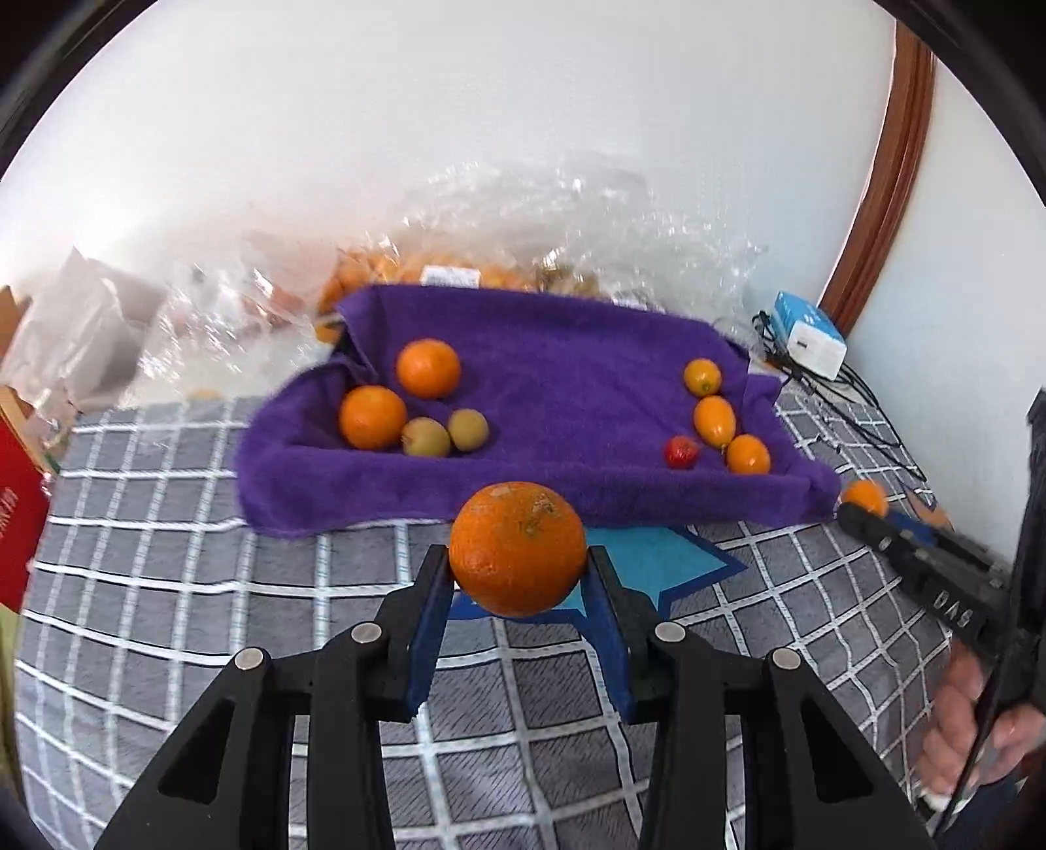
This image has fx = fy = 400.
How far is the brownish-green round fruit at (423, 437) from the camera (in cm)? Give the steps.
Real size ≈ 2.7 cm
Opposite edges: (401, 437), (449, 437)
Apparent size = 449 - 401 = 48 px
Depth = focal length * real size / apparent size = 400 * 2.7 / 48 = 22.5 cm
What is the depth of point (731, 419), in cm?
26.7
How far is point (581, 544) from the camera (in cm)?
11.2
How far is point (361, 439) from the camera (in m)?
0.216
